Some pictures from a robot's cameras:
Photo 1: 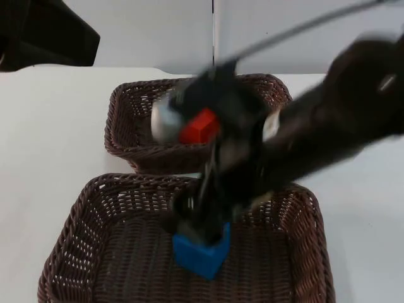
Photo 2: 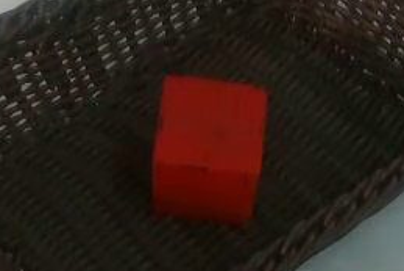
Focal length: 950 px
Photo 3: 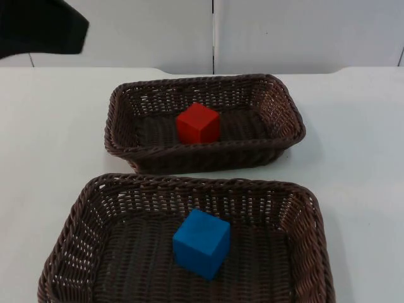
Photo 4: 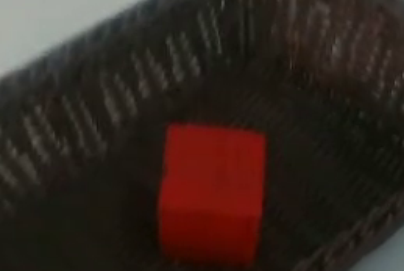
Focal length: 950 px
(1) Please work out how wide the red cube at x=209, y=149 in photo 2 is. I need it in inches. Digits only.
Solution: 2.0
